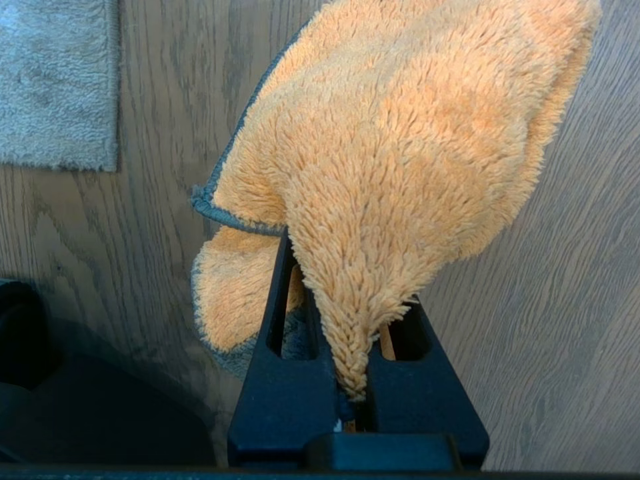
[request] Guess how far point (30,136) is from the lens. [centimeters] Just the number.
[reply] 37.4
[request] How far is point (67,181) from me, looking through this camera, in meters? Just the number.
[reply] 0.419
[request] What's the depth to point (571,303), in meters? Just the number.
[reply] 0.475
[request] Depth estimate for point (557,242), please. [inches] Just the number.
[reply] 17.5
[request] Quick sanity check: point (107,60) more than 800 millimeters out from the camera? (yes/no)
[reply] No.
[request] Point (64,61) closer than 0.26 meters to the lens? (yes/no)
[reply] No.
